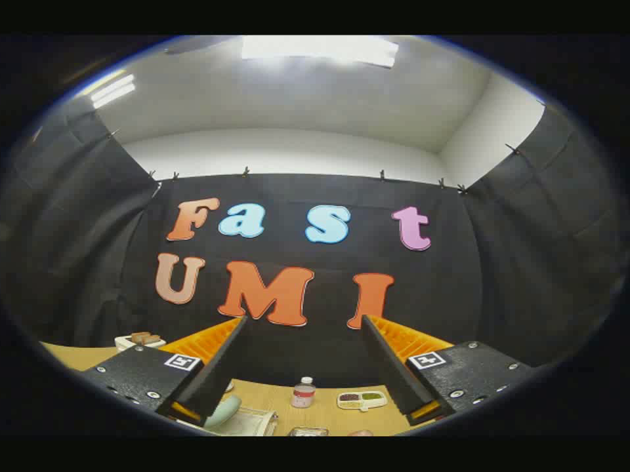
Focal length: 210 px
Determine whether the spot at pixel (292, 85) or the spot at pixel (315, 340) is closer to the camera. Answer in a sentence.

Comparing how far the spot at pixel (292, 85) and the spot at pixel (315, 340) are from the camera, the nearer is the spot at pixel (315, 340).

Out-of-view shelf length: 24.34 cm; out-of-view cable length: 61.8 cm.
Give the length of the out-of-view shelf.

24.34 cm

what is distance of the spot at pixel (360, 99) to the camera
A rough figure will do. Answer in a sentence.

The camera is separated from the spot at pixel (360, 99) by 1303 mm.

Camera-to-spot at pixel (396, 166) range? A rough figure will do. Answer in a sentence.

Relative to the camera, the spot at pixel (396, 166) sits at a depth of 1577 mm.

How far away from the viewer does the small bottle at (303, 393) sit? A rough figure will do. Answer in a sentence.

The image puts the small bottle at (303, 393) at a depth of 379 mm.

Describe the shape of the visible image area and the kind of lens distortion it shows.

Rounded, with fisheye distortion

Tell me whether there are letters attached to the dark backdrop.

Yes, there are colourful letters on the dark backdrop.

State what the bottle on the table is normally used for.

It is normally used for holding liquid.

